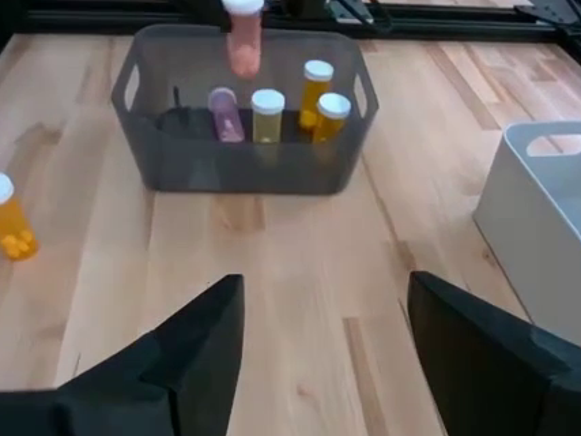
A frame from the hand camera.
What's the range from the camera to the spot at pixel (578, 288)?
The camera is 25.5 centimetres from the spot at pixel (578, 288).
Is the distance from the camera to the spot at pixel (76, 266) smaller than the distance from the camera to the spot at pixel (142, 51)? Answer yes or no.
Yes.
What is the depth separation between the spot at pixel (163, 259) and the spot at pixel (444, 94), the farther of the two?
Roughly 18.1 centimetres.
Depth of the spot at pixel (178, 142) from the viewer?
I'd estimate 32.2 centimetres.
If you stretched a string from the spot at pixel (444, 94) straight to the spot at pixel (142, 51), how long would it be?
My estimate is 32.2 centimetres.
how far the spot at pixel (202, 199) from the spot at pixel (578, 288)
Close to 26.7 centimetres.
